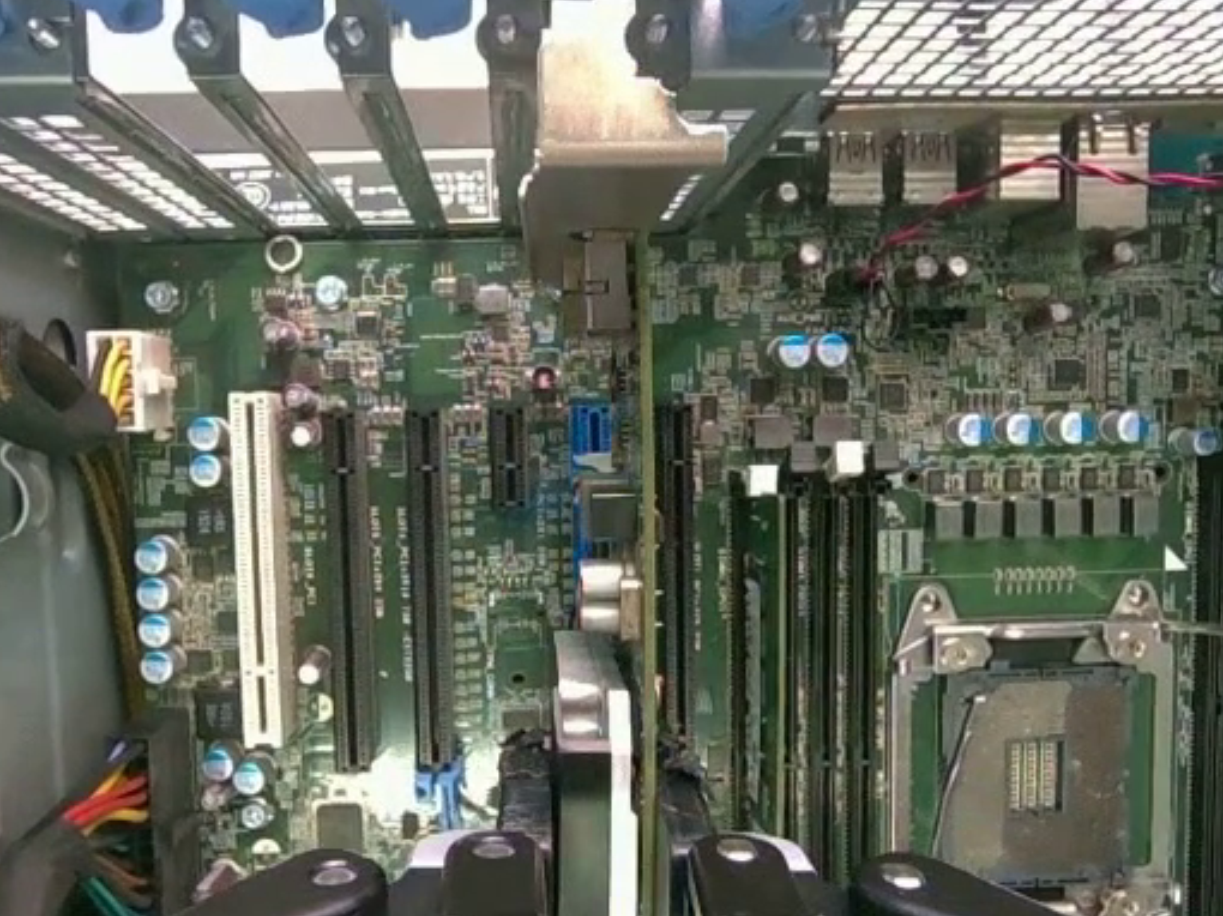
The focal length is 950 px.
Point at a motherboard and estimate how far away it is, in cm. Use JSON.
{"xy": [929, 468], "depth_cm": 24.2}
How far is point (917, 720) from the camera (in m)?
0.245
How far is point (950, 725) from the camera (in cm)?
24.5
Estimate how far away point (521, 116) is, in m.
0.148
